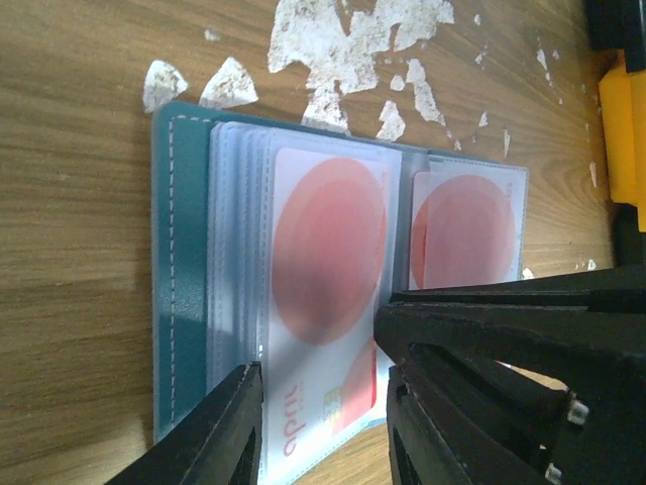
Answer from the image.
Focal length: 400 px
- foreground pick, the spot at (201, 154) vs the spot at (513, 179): the spot at (201, 154)
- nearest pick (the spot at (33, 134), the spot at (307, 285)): the spot at (33, 134)
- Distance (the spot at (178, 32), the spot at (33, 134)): 39 mm
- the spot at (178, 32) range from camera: 92 mm
